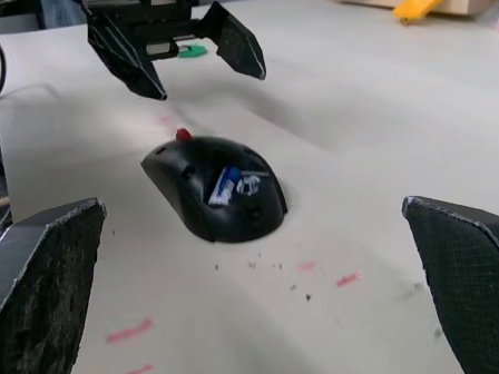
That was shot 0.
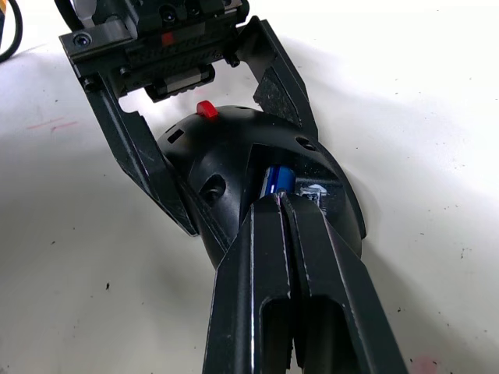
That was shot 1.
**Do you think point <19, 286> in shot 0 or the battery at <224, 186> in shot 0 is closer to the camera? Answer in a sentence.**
Point <19, 286> in shot 0 is closer.

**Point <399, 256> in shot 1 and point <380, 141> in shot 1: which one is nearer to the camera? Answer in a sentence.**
That would be point <399, 256> in shot 1.

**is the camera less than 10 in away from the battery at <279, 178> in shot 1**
yes

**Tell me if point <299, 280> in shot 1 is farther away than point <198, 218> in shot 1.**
no

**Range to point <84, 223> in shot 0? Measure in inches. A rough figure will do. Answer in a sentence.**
It's 3 in away.

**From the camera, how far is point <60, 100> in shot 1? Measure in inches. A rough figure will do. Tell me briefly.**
Close to 8 in.

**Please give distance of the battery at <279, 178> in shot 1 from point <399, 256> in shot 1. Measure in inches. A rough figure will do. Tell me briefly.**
Approximately 2 in.

